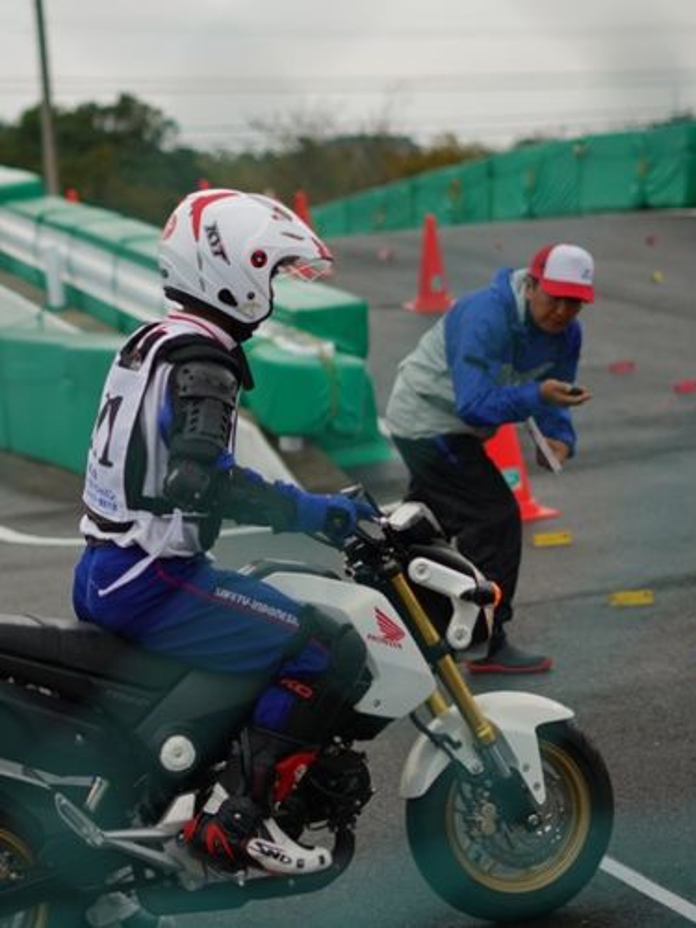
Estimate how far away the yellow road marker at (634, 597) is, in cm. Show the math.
Edge pixels: (609, 600), (653, 596)
Real span parallel to the image plane ≈ 21.4 cm
Span in pixels = √((653 - 609)² + (600 - 596)²) = 44 px
Focal length ≈ 1870 px
Depth = focal length · real span / span in pixels = 1870 · 21.4 / 44 = 909.5 cm
